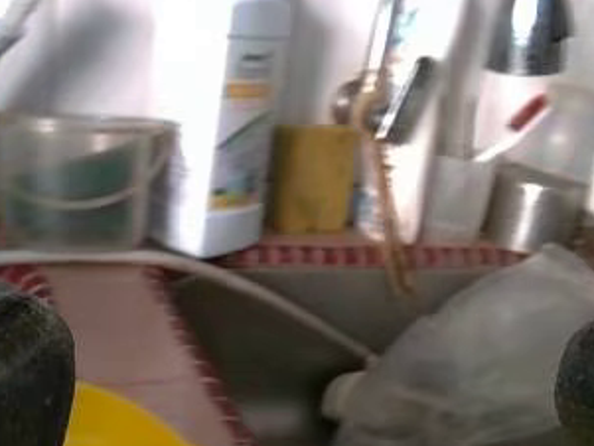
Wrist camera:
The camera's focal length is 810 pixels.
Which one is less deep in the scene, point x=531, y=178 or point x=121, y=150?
Point x=121, y=150
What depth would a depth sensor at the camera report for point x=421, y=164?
About 68.0 cm
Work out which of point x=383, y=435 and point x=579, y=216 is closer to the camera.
Point x=383, y=435
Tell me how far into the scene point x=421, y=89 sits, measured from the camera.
About 63.6 cm
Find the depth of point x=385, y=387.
About 62.1 cm
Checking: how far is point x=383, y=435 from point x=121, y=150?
About 28.7 cm
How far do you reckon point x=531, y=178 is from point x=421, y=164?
About 12.2 cm
